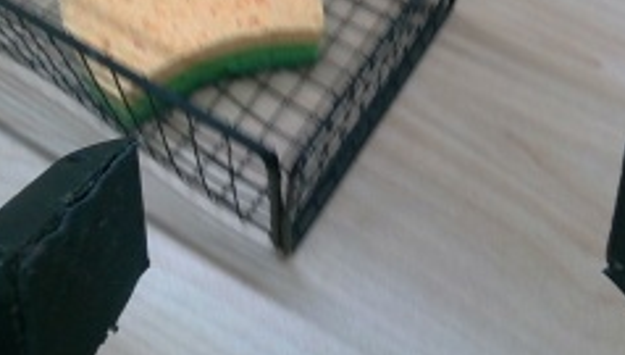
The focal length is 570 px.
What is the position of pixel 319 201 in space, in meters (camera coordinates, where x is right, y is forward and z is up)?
(0.003, 0.218, -0.009)

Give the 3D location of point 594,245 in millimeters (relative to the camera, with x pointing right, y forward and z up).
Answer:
(107, 216, -26)

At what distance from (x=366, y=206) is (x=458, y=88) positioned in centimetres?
7.0

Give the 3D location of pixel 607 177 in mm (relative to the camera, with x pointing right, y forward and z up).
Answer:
(120, 228, 0)

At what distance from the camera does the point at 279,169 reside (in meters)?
0.156

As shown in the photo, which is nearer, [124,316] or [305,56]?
[124,316]

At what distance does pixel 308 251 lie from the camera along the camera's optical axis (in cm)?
21.2

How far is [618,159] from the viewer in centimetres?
23.2

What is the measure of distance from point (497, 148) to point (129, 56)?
0.488 ft

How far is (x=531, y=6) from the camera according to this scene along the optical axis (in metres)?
0.266

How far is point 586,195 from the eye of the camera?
0.737ft

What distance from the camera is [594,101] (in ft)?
0.801

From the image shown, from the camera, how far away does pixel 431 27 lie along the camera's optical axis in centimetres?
25.4

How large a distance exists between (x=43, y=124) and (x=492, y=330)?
0.617 feet

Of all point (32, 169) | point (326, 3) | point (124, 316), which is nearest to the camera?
point (124, 316)

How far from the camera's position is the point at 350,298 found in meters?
0.205

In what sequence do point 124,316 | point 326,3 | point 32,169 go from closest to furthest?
point 124,316, point 32,169, point 326,3

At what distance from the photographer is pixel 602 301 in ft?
0.680

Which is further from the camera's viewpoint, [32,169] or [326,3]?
[326,3]

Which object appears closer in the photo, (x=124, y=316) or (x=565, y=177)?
(x=124, y=316)

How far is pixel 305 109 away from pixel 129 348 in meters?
0.110

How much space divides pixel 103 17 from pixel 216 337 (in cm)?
12.7

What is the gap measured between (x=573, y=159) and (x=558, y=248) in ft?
0.134
